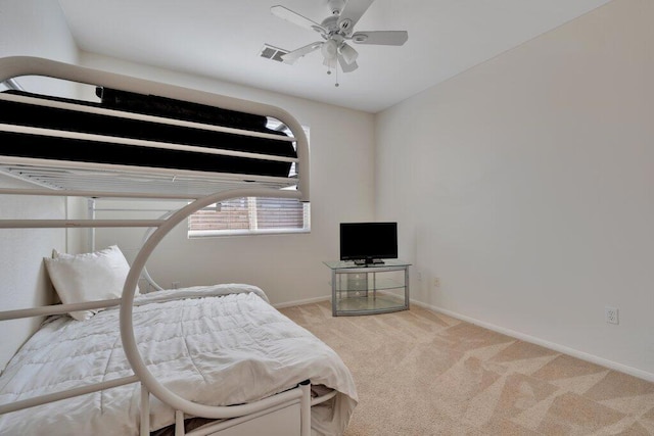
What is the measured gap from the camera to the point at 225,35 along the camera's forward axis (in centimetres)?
241

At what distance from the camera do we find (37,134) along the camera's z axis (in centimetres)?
80

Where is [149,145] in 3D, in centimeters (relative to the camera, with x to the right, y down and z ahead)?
(-54, -22, 90)

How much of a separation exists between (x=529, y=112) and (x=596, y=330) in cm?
180

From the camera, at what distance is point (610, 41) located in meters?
2.10

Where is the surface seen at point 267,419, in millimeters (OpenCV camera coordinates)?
(-228, 769, 1123)

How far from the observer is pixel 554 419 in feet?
5.15

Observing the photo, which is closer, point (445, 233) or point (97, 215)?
point (97, 215)

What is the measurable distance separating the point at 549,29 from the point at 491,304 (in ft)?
8.00

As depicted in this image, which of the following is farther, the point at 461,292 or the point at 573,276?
the point at 461,292

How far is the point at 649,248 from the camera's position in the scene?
1930 millimetres

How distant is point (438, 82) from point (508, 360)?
2858 millimetres

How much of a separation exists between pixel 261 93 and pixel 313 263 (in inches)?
85.6

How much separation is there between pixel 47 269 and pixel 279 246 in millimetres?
2119

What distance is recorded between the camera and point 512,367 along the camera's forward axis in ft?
6.95

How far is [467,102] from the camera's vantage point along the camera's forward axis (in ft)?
10.1

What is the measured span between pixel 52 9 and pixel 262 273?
275cm

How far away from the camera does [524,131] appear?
260cm

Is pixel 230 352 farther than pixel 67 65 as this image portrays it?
Yes

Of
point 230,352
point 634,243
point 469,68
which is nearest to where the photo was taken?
point 230,352

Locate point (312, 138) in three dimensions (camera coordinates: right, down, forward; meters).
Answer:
(-0.19, -1.03, 3.81)

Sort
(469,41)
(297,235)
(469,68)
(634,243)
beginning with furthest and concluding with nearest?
(297,235) → (469,68) → (469,41) → (634,243)

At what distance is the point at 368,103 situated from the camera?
3957 mm
